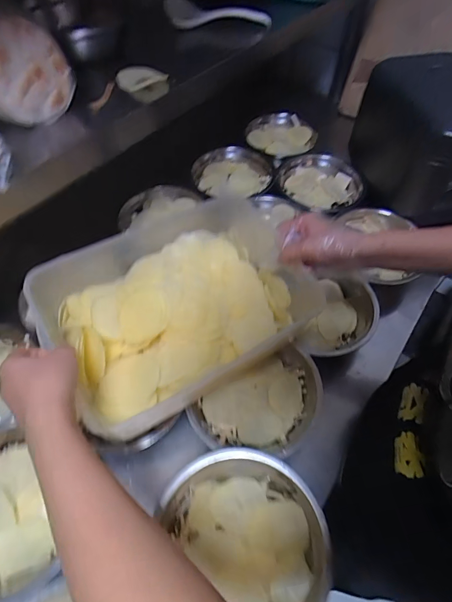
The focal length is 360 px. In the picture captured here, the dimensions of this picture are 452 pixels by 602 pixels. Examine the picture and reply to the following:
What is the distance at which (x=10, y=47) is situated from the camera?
1.377ft

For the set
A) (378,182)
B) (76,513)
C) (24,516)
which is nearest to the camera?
(76,513)

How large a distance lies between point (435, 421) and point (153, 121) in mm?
543

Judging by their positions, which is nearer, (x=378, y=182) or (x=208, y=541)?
(x=208, y=541)

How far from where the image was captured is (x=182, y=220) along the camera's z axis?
0.53m

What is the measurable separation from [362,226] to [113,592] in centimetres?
69.8

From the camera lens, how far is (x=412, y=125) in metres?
0.77

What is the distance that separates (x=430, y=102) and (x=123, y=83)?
0.61m

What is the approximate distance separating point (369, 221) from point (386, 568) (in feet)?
1.85

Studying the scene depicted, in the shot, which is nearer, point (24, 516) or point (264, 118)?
point (24, 516)

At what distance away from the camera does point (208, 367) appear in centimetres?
42.6

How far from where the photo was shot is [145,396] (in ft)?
1.34

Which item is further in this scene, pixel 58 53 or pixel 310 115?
pixel 310 115

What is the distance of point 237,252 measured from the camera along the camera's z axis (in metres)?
0.55

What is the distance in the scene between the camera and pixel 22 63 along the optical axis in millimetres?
436

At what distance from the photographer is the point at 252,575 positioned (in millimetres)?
388

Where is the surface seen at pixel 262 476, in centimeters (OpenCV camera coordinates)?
(4.6, 22.1, 45.6)

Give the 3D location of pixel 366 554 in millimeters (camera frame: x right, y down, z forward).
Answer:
(182, 328, 465)

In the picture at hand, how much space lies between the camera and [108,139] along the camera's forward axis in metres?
0.52

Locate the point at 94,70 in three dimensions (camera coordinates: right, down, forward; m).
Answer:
(-0.212, -0.372, 0.593)

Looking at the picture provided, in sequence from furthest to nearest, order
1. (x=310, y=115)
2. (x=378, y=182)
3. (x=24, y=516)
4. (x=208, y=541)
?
(x=310, y=115), (x=378, y=182), (x=24, y=516), (x=208, y=541)

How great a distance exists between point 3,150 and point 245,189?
51.2 cm

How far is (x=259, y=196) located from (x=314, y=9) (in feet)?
1.24
